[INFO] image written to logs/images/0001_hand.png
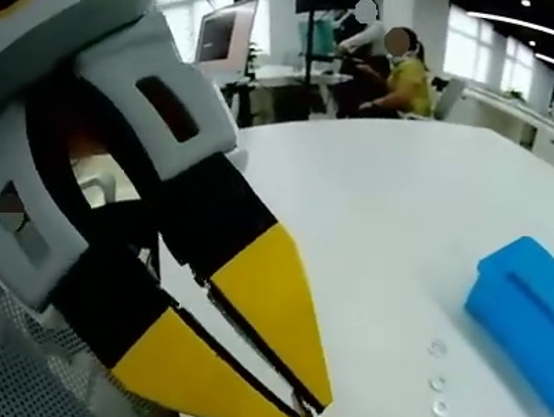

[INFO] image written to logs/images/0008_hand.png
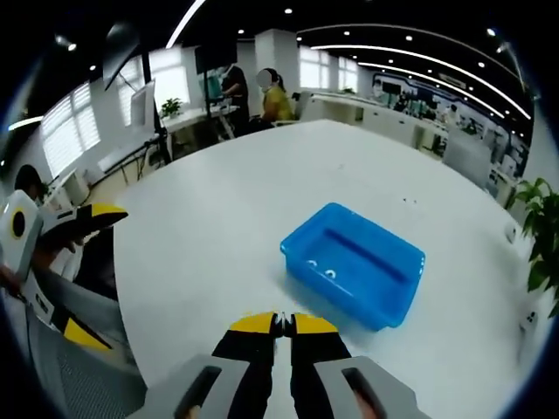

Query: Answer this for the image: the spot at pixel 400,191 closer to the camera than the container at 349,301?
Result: No.
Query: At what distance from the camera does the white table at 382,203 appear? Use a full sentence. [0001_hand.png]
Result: The camera sees the white table at 382,203 at a depth of 38.0 cm.
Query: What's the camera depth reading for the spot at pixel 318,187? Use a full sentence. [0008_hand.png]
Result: From the lens, the spot at pixel 318,187 is about 40.9 cm away.
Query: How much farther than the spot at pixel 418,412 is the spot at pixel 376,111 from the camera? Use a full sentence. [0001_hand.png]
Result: The spot at pixel 376,111 is more remote from the camera than the spot at pixel 418,412 by 168.2 cm.
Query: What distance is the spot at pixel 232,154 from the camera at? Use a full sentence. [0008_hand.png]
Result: The spot at pixel 232,154 has a depth from the camera of 57.6 cm.
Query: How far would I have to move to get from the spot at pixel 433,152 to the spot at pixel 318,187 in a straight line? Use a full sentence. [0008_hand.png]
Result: Measured point to point, the spot at pixel 433,152 and the spot at pixel 318,187 are 444.3 cm apart.
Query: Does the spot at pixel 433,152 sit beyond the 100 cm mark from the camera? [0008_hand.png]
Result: Yes.
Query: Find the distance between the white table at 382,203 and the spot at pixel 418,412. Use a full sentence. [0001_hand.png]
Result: The direct distance between the white table at 382,203 and the spot at pixel 418,412 works out to 27.9 cm.
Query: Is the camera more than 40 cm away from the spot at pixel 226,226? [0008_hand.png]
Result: No.
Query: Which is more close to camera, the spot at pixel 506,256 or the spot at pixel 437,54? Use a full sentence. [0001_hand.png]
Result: In the depth comparison of the spot at pixel 506,256 and the spot at pixel 437,54, the closer one is the spot at pixel 506,256.
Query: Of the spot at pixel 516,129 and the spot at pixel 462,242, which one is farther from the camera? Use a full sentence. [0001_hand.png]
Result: Of the spot at pixel 462,242 and the spot at pixel 516,129, the camera is farther from the spot at pixel 516,129.
